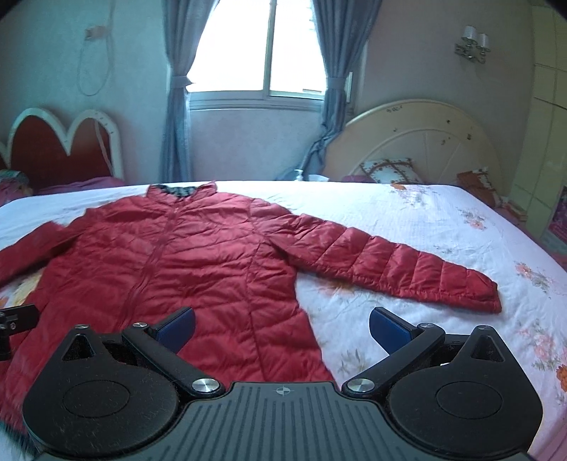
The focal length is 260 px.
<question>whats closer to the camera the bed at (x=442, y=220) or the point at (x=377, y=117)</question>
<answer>The bed at (x=442, y=220)</answer>
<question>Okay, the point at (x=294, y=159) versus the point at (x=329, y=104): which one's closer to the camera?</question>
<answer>The point at (x=329, y=104)</answer>
